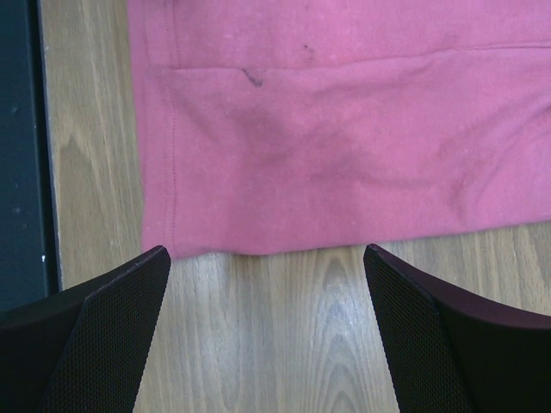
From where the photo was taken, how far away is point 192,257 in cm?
22.5

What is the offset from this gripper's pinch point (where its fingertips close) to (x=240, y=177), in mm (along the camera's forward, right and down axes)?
(67, -18, -39)

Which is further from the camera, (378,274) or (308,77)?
(308,77)

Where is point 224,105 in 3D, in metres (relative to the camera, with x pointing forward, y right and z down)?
(0.210, -0.033, -0.064)

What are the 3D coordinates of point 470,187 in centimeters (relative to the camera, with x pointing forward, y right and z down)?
(20.6, 11.8, -1.3)

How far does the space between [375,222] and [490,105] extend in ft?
0.33

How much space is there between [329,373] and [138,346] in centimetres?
14.9

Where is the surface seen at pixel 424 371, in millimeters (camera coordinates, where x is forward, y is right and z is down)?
(89, 39, 43)

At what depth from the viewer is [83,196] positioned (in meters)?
0.23

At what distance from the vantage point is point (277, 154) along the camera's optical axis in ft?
0.70

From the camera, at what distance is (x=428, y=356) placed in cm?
8.6

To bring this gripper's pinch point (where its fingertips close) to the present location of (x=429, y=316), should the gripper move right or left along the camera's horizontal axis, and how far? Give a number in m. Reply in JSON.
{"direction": "right", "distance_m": 0.045}

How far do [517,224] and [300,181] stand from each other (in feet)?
0.45

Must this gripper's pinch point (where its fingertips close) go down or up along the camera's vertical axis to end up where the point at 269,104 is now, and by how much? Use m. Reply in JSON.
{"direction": "up", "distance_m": 0.084}

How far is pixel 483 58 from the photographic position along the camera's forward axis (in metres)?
0.20

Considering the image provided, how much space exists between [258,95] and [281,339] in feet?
0.52

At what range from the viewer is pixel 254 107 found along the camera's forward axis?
211 mm

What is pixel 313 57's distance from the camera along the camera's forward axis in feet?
0.70

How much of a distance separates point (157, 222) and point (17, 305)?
119 millimetres

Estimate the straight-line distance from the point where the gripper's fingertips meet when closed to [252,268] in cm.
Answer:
7.7

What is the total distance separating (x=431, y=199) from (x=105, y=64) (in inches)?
8.99

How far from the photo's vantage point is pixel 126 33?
0.722ft

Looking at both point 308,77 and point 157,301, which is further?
point 308,77

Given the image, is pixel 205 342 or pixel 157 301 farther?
pixel 205 342

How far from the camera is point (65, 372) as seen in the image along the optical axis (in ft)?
0.25
